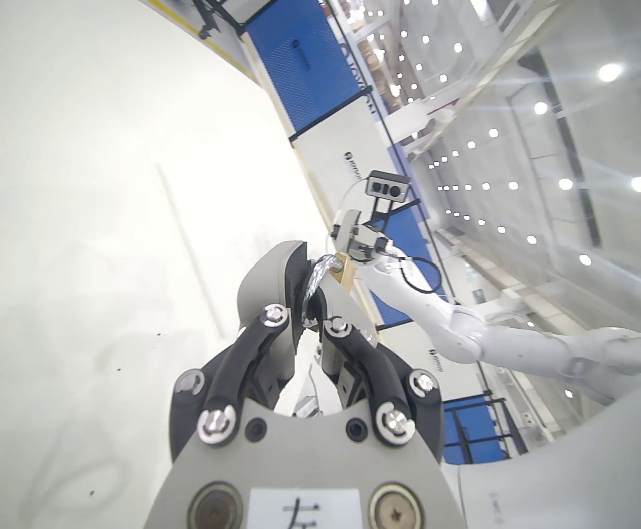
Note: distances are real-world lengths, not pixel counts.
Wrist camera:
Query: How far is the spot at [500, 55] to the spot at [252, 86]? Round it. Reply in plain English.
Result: Straight-line distance, the spot at [500, 55] to the spot at [252, 86]: 509 centimeters.
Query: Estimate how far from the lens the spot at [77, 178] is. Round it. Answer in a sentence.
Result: The distance from the camera to the spot at [77, 178] comes out to 17 centimeters.
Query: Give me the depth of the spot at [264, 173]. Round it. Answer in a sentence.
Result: The distance from the camera to the spot at [264, 173] is 47 centimeters.
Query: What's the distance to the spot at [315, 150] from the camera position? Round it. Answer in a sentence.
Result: The spot at [315, 150] sits 293 centimeters from the camera.
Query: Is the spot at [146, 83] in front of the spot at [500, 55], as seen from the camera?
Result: yep
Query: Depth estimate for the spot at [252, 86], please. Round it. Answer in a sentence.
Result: The distance from the camera to the spot at [252, 86] is 57 centimeters.
